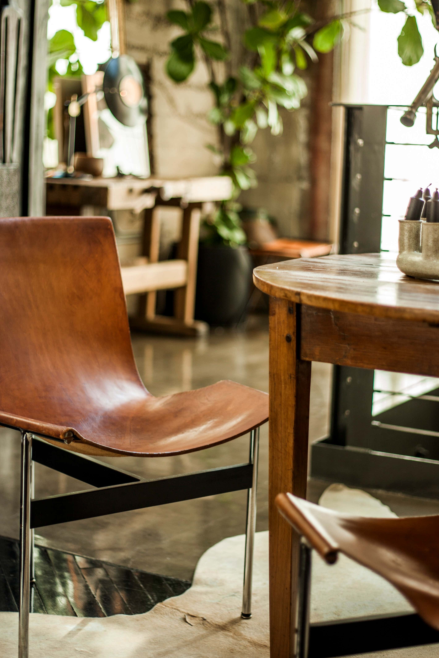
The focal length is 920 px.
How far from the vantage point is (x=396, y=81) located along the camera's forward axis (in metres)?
5.73

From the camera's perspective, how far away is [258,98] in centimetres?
556

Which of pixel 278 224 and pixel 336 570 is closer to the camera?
pixel 336 570

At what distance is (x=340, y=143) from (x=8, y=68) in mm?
2856

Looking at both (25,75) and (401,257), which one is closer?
(401,257)

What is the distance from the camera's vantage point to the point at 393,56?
573cm

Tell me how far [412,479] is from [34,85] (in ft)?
7.35

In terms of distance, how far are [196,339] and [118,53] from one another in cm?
169

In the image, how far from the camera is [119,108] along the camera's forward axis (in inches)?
190

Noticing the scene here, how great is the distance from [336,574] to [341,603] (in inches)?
6.4

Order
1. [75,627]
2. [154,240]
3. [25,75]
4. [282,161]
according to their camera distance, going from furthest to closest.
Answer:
[282,161]
[154,240]
[25,75]
[75,627]

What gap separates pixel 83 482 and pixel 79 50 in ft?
11.0

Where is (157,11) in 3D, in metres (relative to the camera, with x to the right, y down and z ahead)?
(-0.38, -1.94, 5.53)

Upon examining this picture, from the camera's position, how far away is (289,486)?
160 centimetres

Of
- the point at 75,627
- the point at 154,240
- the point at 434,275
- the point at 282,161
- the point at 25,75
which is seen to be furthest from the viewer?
the point at 282,161

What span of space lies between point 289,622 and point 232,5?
5.36 meters

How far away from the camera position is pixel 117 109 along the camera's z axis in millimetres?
4810

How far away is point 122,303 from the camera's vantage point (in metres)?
2.18

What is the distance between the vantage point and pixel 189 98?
5.91 meters

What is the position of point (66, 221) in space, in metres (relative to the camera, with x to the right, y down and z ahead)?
(-0.35, -0.25, 2.09)

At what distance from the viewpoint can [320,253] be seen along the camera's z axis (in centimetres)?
584

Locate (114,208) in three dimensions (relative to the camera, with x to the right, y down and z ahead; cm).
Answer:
(-52, -60, 450)

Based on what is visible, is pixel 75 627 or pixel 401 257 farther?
pixel 75 627
